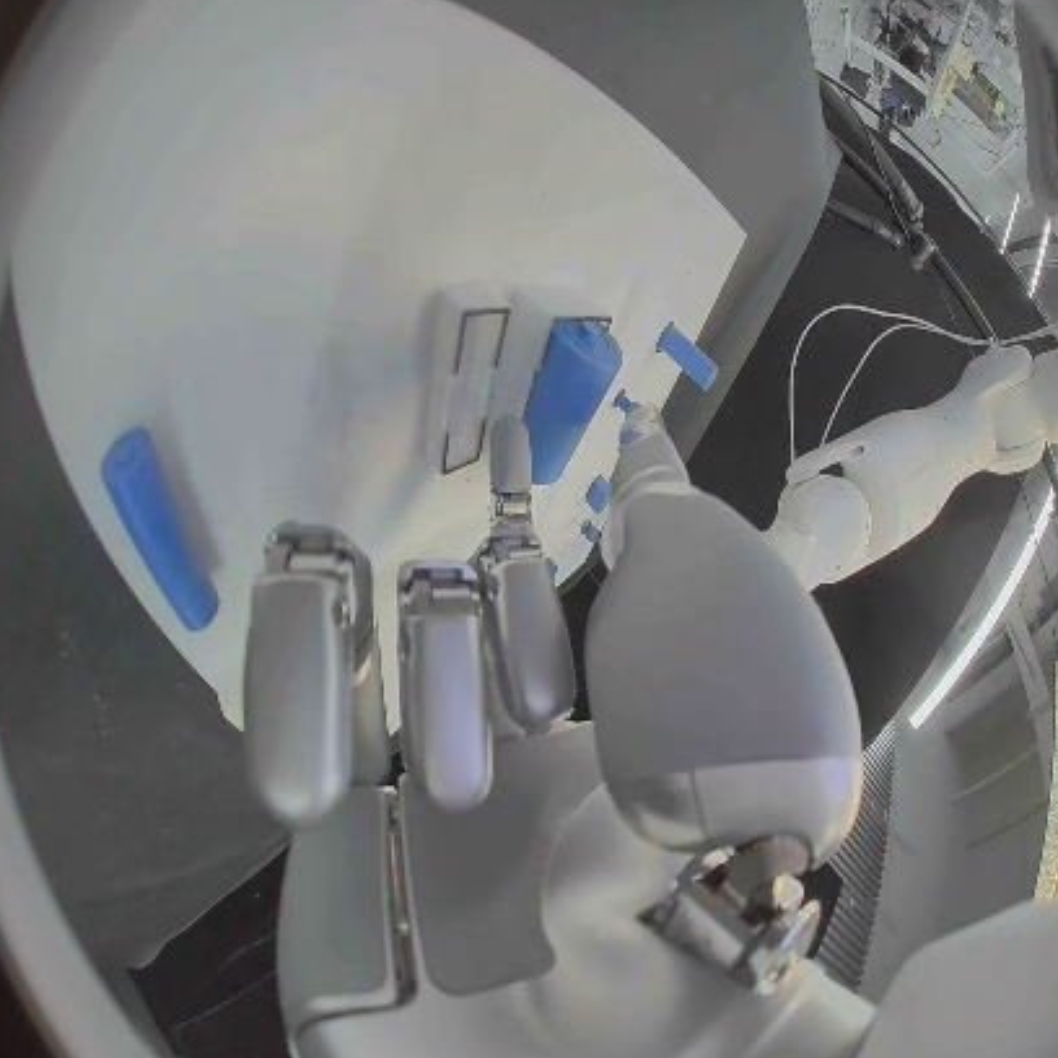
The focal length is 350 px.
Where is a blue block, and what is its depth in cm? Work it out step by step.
Location: (569, 398)
Edge pixels: (532, 389), (596, 410)
Size in pixels = √((596 − 532)² + (410 − 389)²) = 67 px
Actual size ≈ 2.7 cm
Distance from the camera = focal length × actual size / size in pixels = 350 × 2.7 / 67 = 14.1 cm
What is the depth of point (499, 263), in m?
0.105
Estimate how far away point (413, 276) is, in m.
0.085
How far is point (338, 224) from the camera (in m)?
0.060
